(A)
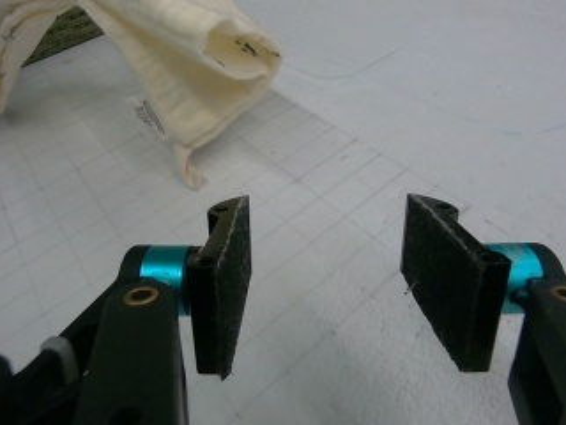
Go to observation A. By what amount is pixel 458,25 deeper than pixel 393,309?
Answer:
Around 153 mm, I think.
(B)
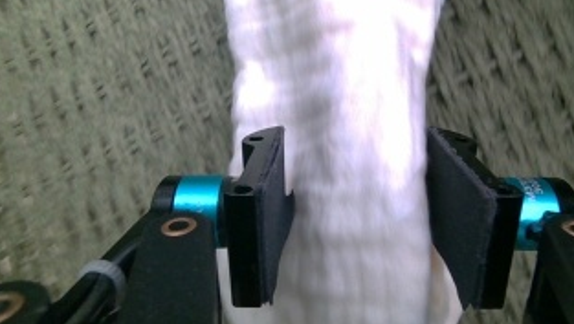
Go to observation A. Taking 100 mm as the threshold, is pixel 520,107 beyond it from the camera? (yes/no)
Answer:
yes
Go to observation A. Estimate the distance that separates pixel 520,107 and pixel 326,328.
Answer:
Close to 187 mm.
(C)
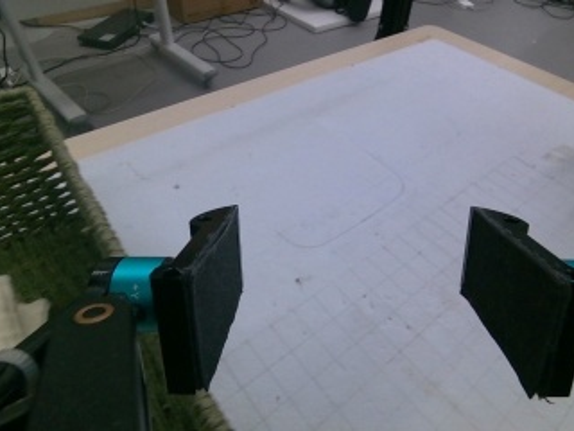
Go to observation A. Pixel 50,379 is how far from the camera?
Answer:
That's 60 mm.
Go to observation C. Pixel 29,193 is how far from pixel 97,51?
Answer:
Around 1987 mm.
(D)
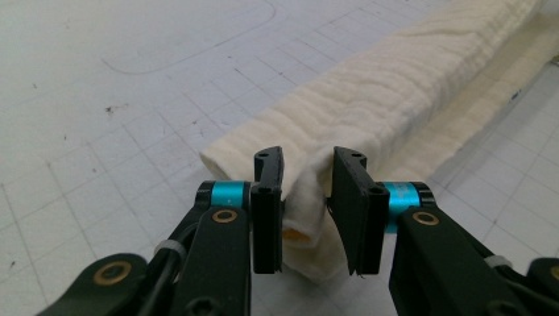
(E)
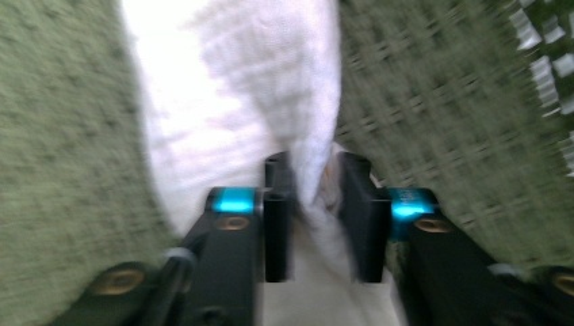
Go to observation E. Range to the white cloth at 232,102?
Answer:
97 mm.
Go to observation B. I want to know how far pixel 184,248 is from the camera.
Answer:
Its depth is about 67 mm.
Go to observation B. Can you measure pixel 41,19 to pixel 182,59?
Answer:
roughly 63 mm
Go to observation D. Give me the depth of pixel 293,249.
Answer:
Roughly 98 mm.
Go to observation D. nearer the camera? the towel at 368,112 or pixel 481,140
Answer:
The towel at 368,112 sits closer.
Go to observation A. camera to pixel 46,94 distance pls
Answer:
About 334 mm.
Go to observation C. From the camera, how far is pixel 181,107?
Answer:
Its depth is about 502 mm.
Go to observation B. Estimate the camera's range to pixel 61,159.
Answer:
Approximately 163 mm.
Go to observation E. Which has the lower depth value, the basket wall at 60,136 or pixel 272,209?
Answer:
Pixel 272,209, it seems.
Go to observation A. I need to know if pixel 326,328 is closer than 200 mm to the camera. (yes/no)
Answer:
yes
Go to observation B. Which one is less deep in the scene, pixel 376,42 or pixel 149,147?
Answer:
Pixel 376,42 is nearer.
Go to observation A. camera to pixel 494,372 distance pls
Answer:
Looks like 138 mm.
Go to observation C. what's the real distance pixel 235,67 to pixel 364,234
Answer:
Best guess: 1752 mm.
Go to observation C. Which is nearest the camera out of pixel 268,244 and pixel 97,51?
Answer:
Pixel 268,244 is closer.
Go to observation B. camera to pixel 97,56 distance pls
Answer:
Looks like 157 mm.
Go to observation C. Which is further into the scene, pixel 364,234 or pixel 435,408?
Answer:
Pixel 364,234, by depth.
